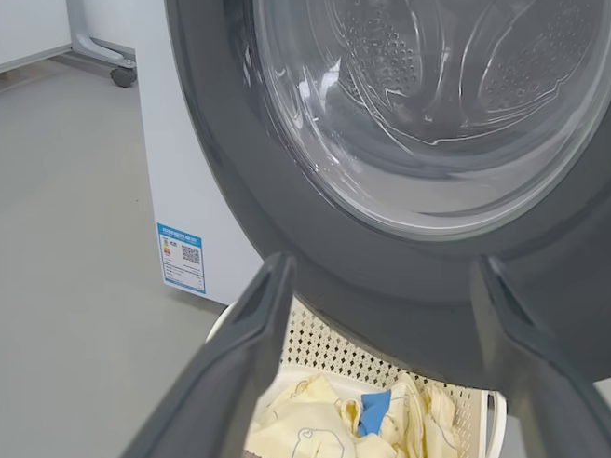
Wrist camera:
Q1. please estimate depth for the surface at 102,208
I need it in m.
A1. 0.883

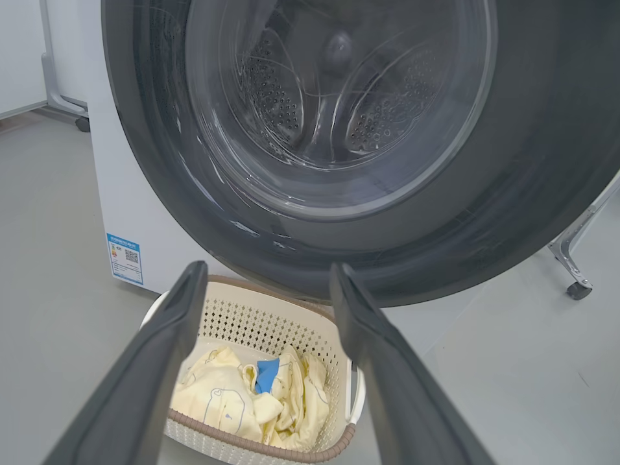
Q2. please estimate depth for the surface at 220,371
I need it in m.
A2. 0.459

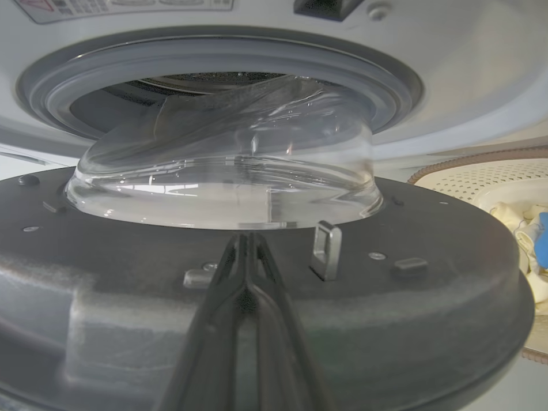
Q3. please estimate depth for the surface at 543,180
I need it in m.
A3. 0.386

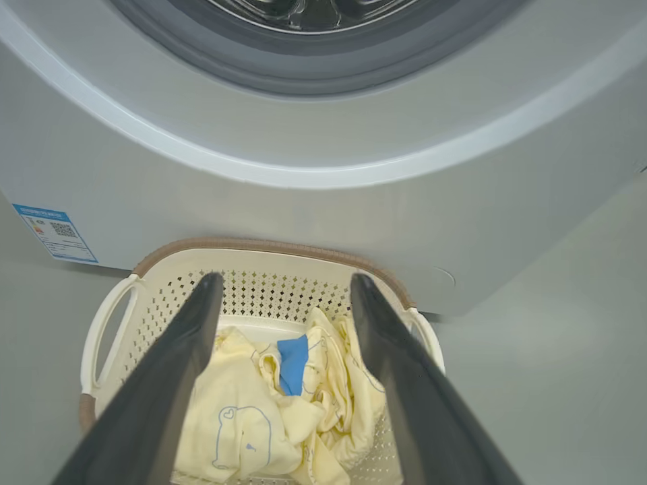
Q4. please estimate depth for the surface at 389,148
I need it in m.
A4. 0.288

